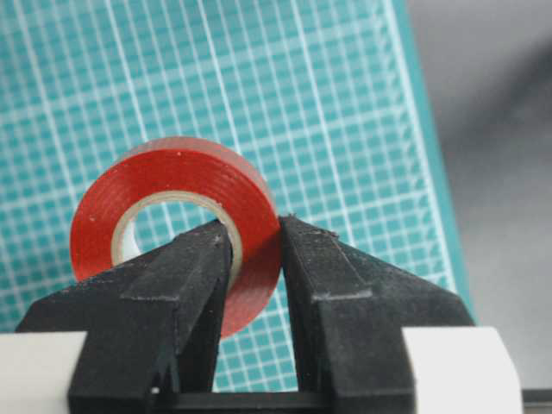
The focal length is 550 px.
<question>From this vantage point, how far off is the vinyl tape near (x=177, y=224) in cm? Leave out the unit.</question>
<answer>33.2</answer>
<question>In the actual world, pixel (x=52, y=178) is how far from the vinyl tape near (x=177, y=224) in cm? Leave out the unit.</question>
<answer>8.0</answer>
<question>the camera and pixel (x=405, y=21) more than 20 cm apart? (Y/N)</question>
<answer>Y</answer>
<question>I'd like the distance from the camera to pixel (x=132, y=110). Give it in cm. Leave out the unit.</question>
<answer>32.2</answer>
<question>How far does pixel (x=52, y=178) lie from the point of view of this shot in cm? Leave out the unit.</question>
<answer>32.8</answer>
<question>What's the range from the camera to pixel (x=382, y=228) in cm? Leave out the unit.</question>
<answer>32.4</answer>
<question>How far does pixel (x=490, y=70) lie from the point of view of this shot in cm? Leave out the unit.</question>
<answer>31.3</answer>
